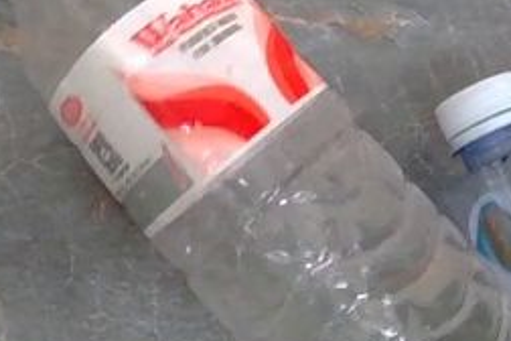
Counting sideways only, which of the labelled bottle at <331, 266> or the white label at <191, 78> sits farther from the left side of the frame?

The labelled bottle

One person says the labelled bottle at <331, 266> is left of the white label at <191, 78> in the camera view; another says right. Which word did the mistaken person use: left or right?

Left

